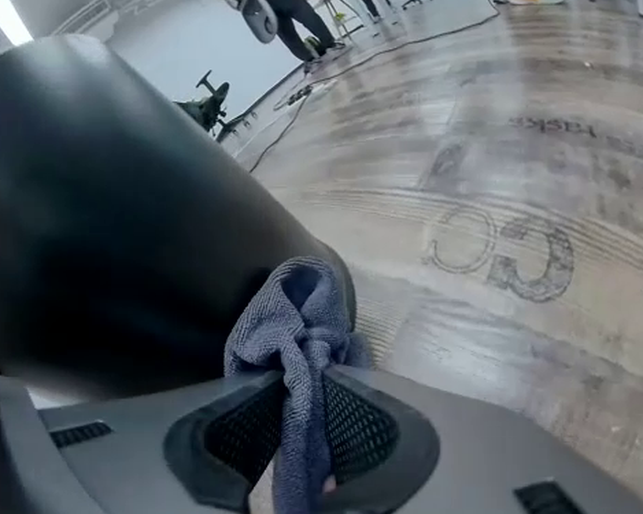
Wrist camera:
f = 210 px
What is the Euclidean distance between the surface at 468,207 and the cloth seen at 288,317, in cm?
approx. 16.9 cm
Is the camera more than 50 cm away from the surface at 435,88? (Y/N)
N
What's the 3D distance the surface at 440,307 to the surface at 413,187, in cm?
approx. 13.0 cm
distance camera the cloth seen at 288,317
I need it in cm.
approx. 10.3 cm
